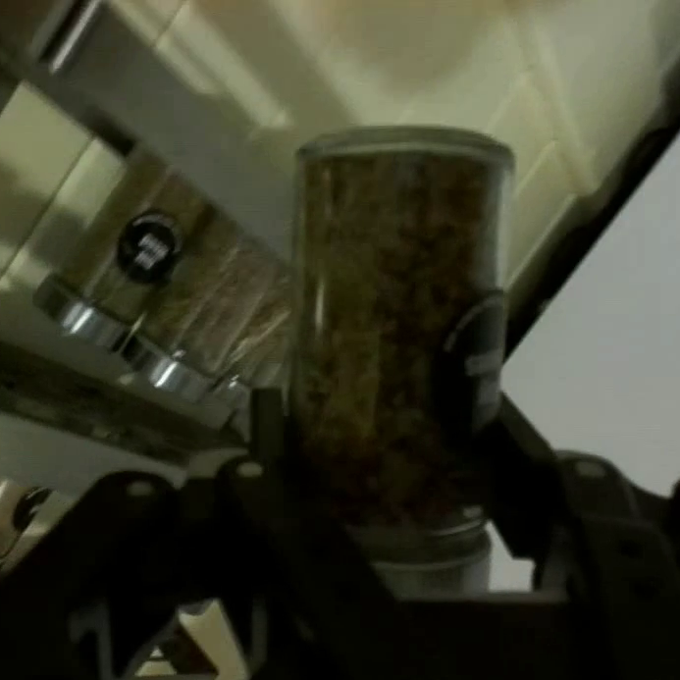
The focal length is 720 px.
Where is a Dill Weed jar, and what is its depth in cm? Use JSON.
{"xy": [399, 307], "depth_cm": 13.4}
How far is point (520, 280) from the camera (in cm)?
65.0
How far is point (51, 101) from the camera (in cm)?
30.0
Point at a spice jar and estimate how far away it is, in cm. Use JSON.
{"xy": [94, 295], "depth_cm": 31.1}
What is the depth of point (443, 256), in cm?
13.3
